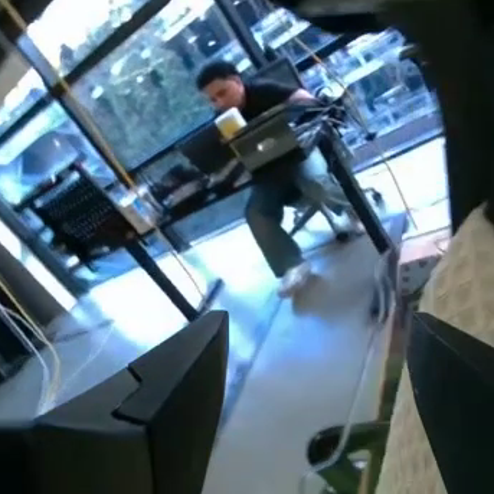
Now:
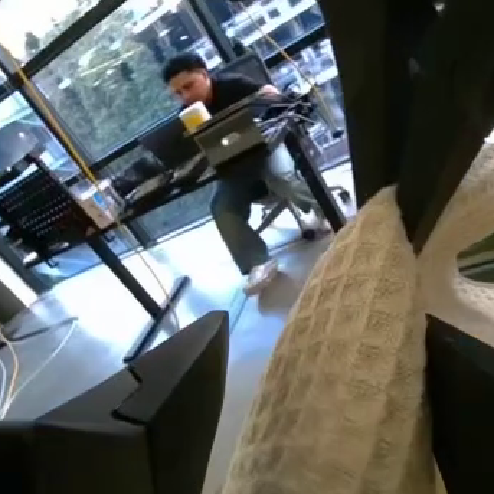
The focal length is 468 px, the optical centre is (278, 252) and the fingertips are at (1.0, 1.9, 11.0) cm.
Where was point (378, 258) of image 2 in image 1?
[484, 268]
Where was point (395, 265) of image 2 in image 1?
out of view
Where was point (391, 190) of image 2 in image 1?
[482, 208]
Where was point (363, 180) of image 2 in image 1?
[459, 199]
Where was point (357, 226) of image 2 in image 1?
[467, 241]
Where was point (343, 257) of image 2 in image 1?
[461, 268]
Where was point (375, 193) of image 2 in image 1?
[471, 210]
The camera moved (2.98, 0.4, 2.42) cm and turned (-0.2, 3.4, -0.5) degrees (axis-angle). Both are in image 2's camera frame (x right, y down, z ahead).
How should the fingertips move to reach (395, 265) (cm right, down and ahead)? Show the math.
In image 1: out of view, so can't triangulate
Estimated depth ≈ 9.9 cm
Right of the camera = (x - centre x) * depth / focal length = (395 - 278) * 9.9 / 468 = 2.5 cm
Down from the camera = (y - centre y) * depth / focal length = (265 - 252) * 9.9 / 468 = 0.3 cm
Offset = (right, down, depth) - fingertips = (2.5, 0.3, 9.9) - (1.0, 1.9, 11.0) = (1.5, -1.6, -1.1) cm
Between the fingers? no
